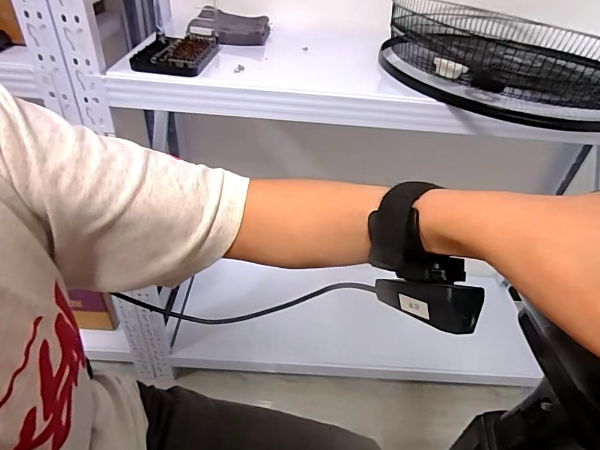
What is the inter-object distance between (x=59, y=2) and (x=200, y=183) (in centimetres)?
45.1

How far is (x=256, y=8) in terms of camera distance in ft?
3.31

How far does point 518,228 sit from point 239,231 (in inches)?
8.33

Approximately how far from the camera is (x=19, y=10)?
0.56 meters

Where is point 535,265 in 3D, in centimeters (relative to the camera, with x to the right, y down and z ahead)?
(10.7, 1.8, 17.8)

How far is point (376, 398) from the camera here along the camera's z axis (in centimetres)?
118.3

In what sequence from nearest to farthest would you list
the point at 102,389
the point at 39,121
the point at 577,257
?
the point at 577,257 → the point at 39,121 → the point at 102,389

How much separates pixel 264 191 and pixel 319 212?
0.06 metres

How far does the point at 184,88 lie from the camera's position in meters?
0.62

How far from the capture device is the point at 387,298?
0.921 ft

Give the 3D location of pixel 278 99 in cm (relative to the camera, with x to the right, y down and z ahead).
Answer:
(-3.4, -20.1, 62.5)

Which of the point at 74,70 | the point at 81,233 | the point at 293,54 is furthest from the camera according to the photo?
the point at 293,54

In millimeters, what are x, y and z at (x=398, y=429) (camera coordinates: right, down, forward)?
(281, 581, 1110)

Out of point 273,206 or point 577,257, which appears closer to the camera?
point 577,257

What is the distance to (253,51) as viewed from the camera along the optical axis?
79.1 centimetres

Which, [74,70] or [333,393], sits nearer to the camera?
[74,70]

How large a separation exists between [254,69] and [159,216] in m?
0.68

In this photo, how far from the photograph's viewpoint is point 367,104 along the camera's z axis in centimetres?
63.1

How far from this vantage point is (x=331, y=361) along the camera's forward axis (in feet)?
3.67

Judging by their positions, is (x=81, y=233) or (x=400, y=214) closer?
(x=400, y=214)

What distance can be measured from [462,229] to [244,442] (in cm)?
48.5

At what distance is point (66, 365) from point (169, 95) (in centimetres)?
46.5

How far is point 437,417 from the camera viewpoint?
1.13 meters
